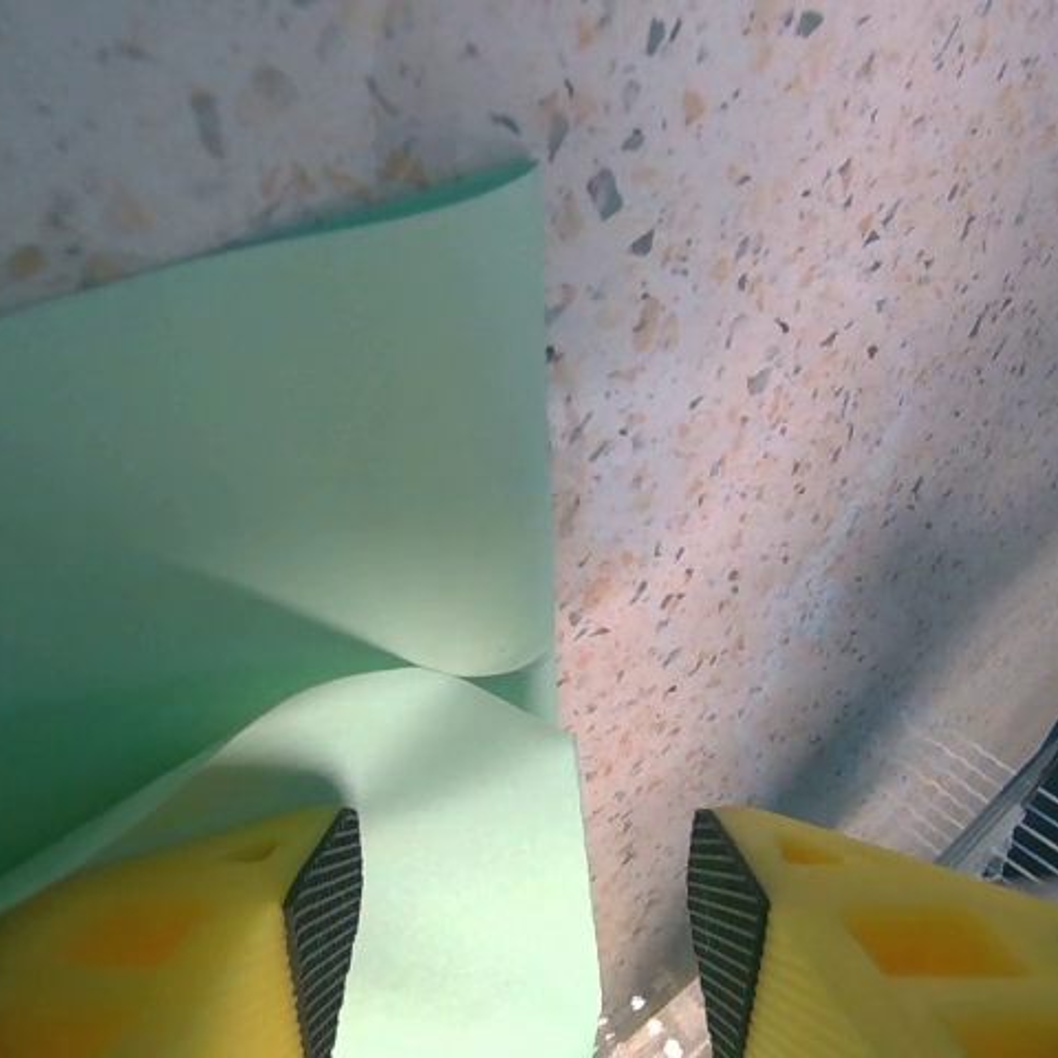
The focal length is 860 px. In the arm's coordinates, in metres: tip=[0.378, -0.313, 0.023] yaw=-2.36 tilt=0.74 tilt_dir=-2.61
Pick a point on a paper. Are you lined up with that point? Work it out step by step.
Paper: at (135, 512)
Spot straight below the gripper: (451, 772)
Offset right in the image ≈ -0.024 m
Offset up in the image ≈ 0.048 m
Image right, in the arm's axes = (cos(yaw), sin(yaw)) = (cos(-2.36), sin(-2.36)) = (-0.710, -0.704)
Image up, in the arm's axes = (-sin(yaw), cos(yaw)) = (0.704, -0.710)
Move = offset right × image right + offset up × image up = -0.024 × (-0.710, -0.704) + 0.048 × (0.704, -0.710) = (0.051, -0.017) m
New position = tip + move = (0.378, -0.313) + (0.051, -0.017) = (0.429, -0.330) m
Distance to move = √(0.051² + (-0.017)²) = 0.054 m
Lined up (within 0.02 m)? 0.054 ≥ 0.02, so no
